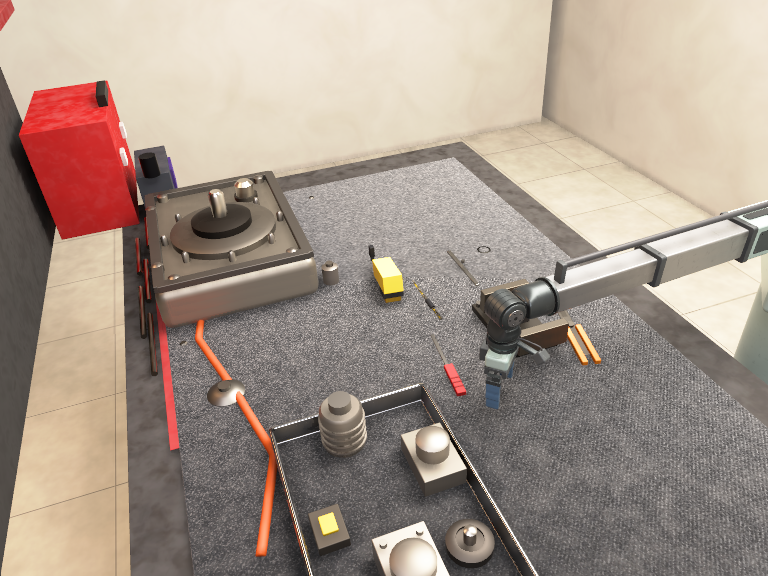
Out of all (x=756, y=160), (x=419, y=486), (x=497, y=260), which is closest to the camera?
(x=419, y=486)

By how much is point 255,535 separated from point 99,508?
4.236 ft

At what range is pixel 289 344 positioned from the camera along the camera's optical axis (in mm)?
1615

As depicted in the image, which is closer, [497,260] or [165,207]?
[497,260]

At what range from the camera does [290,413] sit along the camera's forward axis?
141.6 centimetres

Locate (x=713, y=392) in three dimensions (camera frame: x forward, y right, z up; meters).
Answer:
(1.399, 0.741, -0.235)

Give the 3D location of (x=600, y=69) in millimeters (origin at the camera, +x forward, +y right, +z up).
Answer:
(4182, 1456, 1469)

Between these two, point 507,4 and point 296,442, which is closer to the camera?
point 296,442

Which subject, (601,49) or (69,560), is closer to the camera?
(69,560)

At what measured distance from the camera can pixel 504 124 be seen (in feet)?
15.690

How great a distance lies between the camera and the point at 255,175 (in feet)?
6.996

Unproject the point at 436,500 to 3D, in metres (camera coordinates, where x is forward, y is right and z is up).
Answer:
(1.208, 0.102, -0.413)

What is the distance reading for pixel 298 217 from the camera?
7.128 feet

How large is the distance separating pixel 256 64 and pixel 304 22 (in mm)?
398

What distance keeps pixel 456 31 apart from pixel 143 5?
78.84 inches

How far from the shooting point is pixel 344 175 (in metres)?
2.452

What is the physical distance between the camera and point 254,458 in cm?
131.6

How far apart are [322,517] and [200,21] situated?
337.2 centimetres

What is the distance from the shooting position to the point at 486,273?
183.0 cm

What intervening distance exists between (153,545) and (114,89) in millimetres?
3272

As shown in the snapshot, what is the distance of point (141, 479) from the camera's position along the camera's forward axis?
1.299 metres

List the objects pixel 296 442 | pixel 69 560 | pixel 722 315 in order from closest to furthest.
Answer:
1. pixel 296 442
2. pixel 69 560
3. pixel 722 315

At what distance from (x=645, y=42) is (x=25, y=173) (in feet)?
11.179
